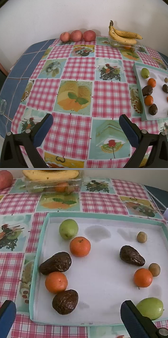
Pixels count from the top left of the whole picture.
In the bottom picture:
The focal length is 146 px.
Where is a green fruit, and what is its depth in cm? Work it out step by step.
Position in the image: (68, 229)
Endpoints: (58, 229), (78, 229)
Size in the image = 78 − 58 = 20 px
Actual size ≈ 3.8 cm
Depth = focal length × actual size ÷ size in the image = 146 × 3.8 ÷ 20 = 27.7 cm
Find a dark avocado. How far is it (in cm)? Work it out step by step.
Position in the image: (56, 263)
Endpoints: (39, 266), (71, 260)
Size in the image = √((71 − 39)² + (266 − 260)²) = 33 px
Actual size ≈ 5.5 cm
Depth = focal length × actual size ÷ size in the image = 146 × 5.5 ÷ 33 = 24.3 cm
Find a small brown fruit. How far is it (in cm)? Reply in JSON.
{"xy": [141, 237], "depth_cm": 28.5}
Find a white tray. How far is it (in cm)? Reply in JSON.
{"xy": [111, 281], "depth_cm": 25.0}
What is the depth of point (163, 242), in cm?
29.9
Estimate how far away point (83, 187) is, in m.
0.43
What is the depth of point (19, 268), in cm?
26.9
